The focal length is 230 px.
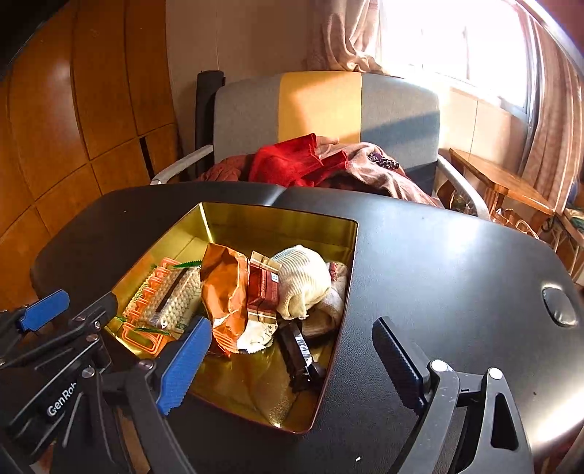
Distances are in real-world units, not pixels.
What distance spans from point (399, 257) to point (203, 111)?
4.216ft

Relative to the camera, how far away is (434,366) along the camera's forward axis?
0.215 feet

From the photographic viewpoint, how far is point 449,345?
0.21 m

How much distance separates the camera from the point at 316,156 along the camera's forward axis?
69.6 cm

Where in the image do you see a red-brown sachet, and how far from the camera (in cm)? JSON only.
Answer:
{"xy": [263, 284], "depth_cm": 18.8}

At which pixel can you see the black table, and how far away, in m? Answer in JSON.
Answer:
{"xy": [456, 276], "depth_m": 0.291}

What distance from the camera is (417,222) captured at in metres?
0.41

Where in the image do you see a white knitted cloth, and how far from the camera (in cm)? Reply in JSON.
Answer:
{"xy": [302, 280], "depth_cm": 19.6}

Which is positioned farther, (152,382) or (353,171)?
(353,171)

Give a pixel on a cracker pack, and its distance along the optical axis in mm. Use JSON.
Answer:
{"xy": [179, 295], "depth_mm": 208}

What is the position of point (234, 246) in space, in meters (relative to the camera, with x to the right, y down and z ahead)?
(-0.094, -0.015, 0.363)

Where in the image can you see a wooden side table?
(500,182)

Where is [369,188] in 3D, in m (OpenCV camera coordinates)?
(0.221, -0.192, 0.595)

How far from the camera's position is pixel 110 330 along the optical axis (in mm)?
210

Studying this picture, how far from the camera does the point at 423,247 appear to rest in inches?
13.63

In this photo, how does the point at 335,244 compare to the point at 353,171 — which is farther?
the point at 353,171

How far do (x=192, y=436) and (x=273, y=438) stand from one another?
8.2cm

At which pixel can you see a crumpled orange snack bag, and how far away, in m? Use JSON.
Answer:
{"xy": [224, 287], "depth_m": 0.182}

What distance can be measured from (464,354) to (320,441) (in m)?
0.20

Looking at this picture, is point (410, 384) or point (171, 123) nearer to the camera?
point (410, 384)

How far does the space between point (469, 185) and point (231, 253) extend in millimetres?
838

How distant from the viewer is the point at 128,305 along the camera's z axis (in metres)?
0.24

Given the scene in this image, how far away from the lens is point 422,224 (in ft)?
1.30
